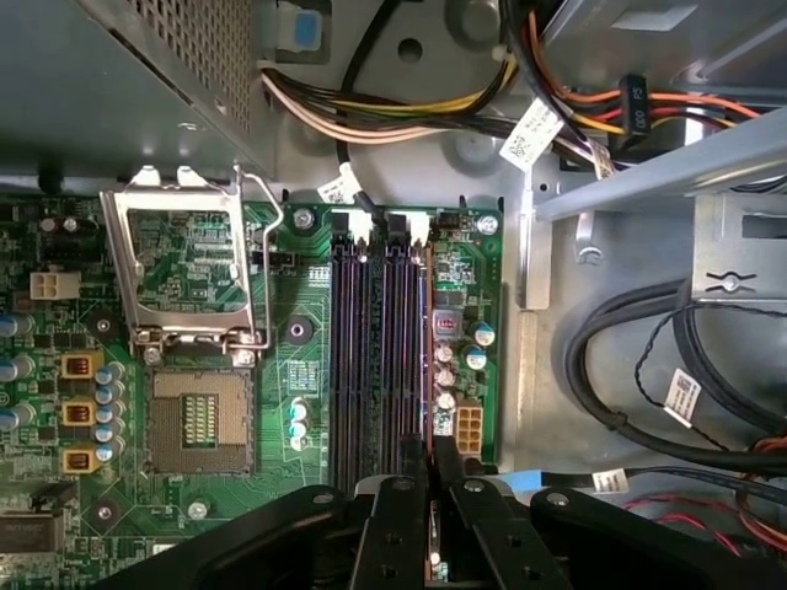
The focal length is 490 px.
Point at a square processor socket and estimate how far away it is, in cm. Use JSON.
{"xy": [201, 408], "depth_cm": 19.0}
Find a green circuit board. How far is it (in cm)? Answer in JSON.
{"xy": [124, 510], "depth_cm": 19.2}
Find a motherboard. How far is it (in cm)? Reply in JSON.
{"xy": [135, 449], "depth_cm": 19.1}
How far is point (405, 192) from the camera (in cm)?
20.0
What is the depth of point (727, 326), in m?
0.209
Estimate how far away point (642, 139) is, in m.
0.169
